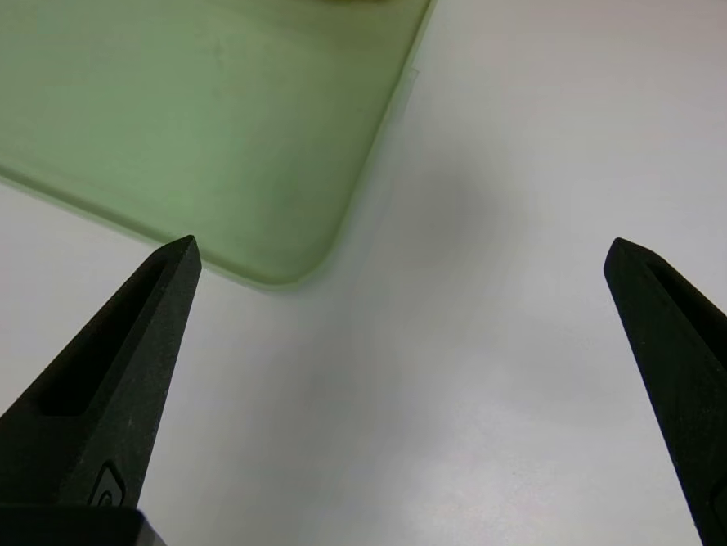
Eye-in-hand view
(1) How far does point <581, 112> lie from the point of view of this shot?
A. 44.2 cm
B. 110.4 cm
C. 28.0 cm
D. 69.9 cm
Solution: C
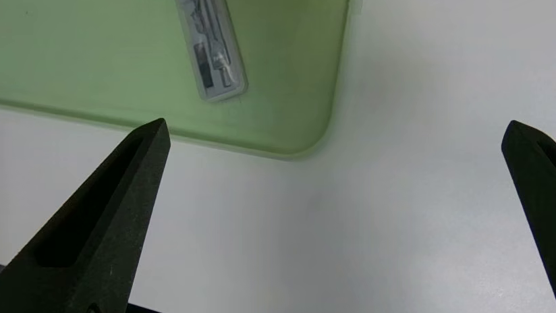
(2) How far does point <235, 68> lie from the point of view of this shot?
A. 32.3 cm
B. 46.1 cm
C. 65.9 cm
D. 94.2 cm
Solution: A
